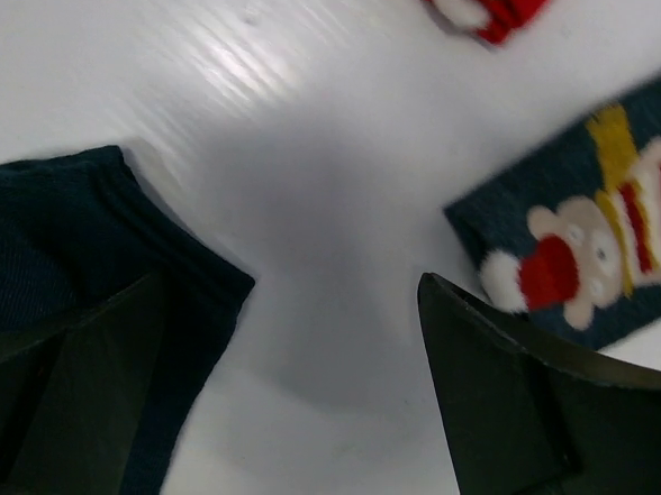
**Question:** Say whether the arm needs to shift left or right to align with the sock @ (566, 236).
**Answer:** Should be right.

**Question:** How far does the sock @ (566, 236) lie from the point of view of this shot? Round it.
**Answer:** It's about 15 cm away.

